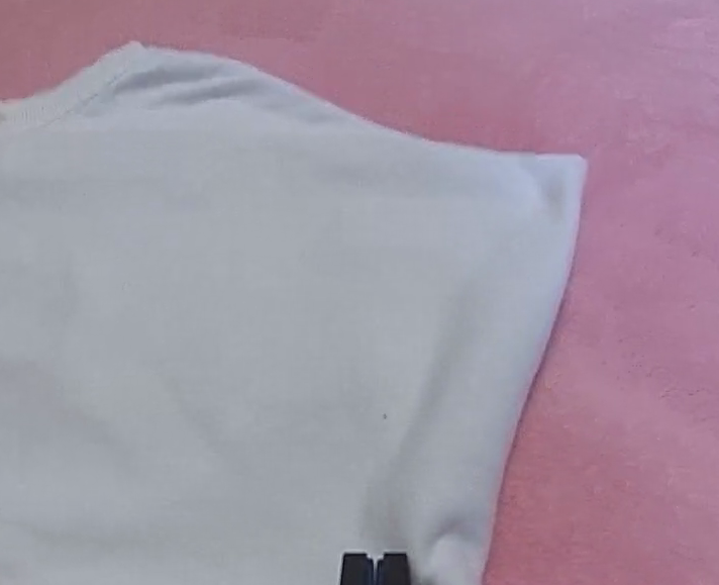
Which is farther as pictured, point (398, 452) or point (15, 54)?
point (15, 54)

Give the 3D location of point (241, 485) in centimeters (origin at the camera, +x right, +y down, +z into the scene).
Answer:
(-2.8, 4.5, 13.8)

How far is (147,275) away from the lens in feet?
0.582

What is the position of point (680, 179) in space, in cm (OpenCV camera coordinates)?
(12.1, -4.8, 21.2)

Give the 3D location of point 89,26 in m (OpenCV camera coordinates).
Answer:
(-0.160, -0.167, 0.325)

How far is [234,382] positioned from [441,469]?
2.26 inches

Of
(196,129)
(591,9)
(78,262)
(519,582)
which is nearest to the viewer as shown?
(519,582)

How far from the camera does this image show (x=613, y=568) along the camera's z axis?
12.6 cm

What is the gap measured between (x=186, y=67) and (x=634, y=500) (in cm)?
23.6

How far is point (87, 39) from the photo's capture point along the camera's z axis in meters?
0.313

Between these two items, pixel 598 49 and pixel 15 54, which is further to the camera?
pixel 15 54

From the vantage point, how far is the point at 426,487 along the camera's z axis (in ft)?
0.428

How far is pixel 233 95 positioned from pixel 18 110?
10.5 centimetres

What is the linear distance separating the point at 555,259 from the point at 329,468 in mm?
89

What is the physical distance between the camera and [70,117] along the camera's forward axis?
23.7cm

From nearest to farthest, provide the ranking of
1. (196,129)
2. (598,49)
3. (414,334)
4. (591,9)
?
(414,334) → (196,129) → (598,49) → (591,9)

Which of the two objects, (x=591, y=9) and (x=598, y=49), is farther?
(x=591, y=9)

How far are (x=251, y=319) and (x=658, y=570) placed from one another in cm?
12.4

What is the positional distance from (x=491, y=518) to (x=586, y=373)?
53 mm

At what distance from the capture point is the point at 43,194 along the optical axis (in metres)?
0.207

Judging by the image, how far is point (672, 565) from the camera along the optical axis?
0.410 ft

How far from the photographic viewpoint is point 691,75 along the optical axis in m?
0.267

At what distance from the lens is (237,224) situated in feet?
0.620
